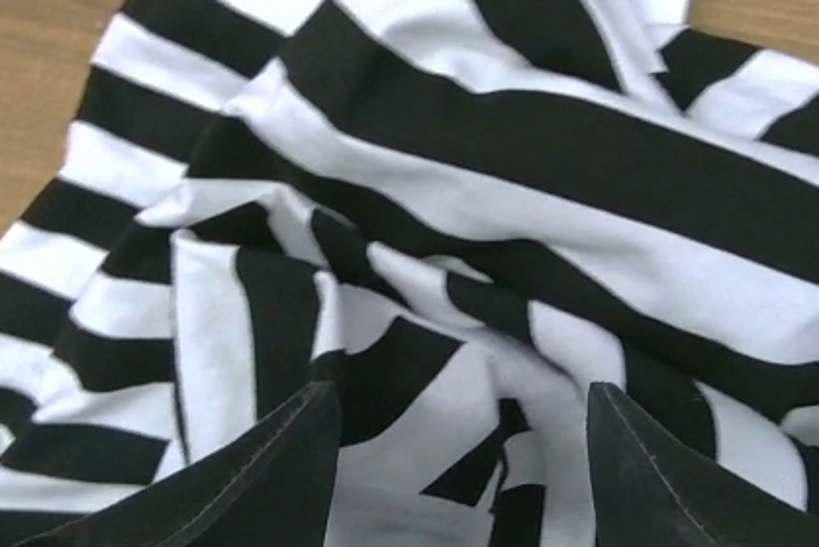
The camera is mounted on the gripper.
> Is the striped cloth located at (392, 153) inside 3.8 in of the manipulator's finger tips?
Yes
